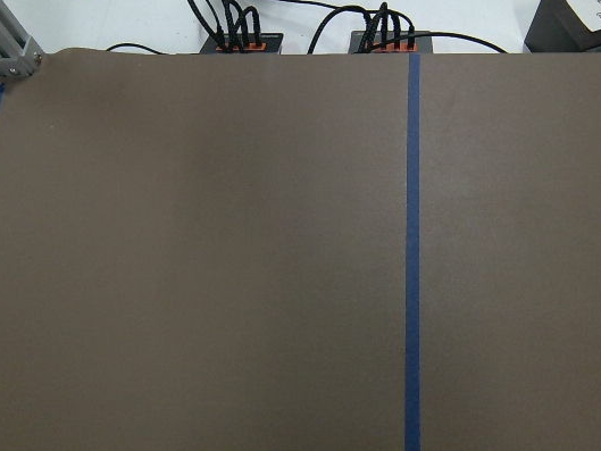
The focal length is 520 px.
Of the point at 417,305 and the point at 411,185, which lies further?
the point at 411,185

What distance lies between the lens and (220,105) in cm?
48.1

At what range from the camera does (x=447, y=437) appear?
35.5 cm

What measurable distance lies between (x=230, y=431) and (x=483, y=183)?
0.272 meters

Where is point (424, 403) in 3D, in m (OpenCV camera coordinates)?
(0.085, 0.122, 0.365)

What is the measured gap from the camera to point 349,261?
0.410m

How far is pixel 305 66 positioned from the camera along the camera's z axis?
0.490 meters

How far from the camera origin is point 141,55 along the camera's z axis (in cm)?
51.4

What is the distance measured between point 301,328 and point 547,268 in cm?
18.9

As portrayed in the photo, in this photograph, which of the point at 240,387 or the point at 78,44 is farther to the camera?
the point at 78,44

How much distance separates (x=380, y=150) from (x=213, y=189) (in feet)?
0.481

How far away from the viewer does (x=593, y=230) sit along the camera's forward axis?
1.319 feet

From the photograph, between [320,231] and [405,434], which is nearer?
[405,434]

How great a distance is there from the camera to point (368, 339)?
386 millimetres

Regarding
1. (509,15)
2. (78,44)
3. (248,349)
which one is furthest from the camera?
(78,44)

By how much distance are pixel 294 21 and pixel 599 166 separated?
1.304 ft

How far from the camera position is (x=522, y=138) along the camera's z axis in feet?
1.440

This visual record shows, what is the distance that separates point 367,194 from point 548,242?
142 millimetres

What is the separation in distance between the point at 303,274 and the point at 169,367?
0.398 feet

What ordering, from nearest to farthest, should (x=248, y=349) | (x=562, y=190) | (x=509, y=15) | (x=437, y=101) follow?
1. (x=248, y=349)
2. (x=562, y=190)
3. (x=437, y=101)
4. (x=509, y=15)

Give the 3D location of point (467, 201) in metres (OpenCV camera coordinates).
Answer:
(0.134, -0.019, 0.421)

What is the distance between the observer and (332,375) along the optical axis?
378 millimetres

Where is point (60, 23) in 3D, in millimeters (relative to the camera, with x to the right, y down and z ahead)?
(-321, -271, 690)
